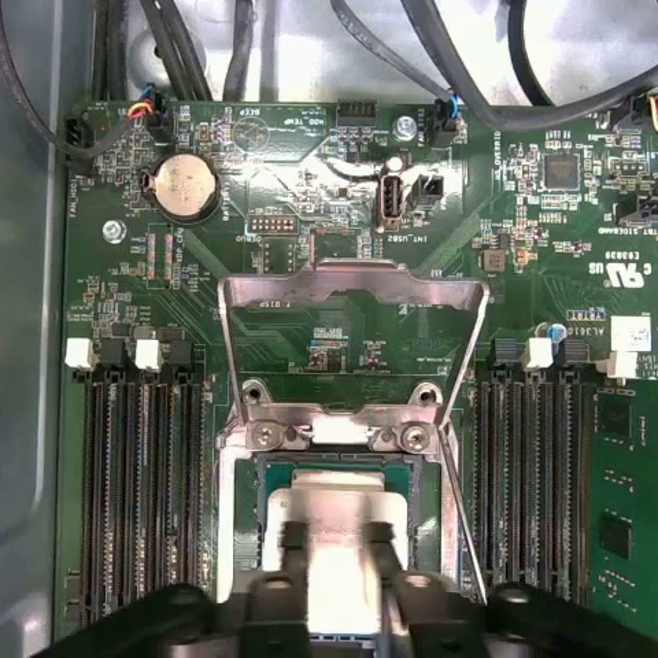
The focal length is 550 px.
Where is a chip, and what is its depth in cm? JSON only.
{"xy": [561, 167], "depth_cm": 17.7}
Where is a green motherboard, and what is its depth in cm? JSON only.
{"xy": [603, 455], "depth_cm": 16.1}
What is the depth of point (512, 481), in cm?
17.1
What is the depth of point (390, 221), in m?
0.17
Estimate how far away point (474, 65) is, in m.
0.19
